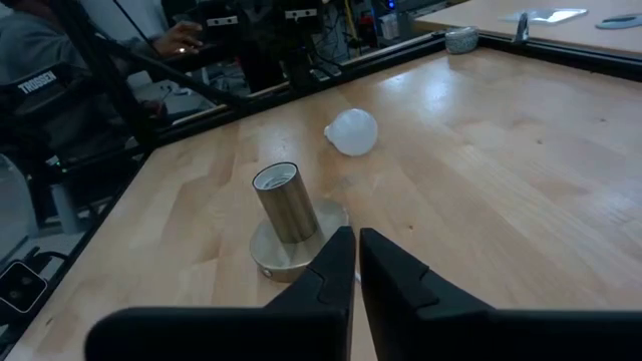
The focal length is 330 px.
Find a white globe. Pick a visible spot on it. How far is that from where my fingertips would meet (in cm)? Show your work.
Where the fingertips would meet: at (354, 237), depth ≈ 10.9 cm
White globe: at (351, 131), depth ≈ 40.7 cm
Ahead = object depth − fingertip depth = 40.7 − 10.9 = 29.8 cm
Right of the fingertips ≈ 2.5 cm
Down from the fingertips ≈ -8.1 cm
Straight-line distance = √(ahead² + right² + down²) = √(29.8² + 2.5² + (-8.1)²) = 31.0 cm
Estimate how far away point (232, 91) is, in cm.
75.6
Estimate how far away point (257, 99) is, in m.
0.715
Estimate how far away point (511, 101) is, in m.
0.434
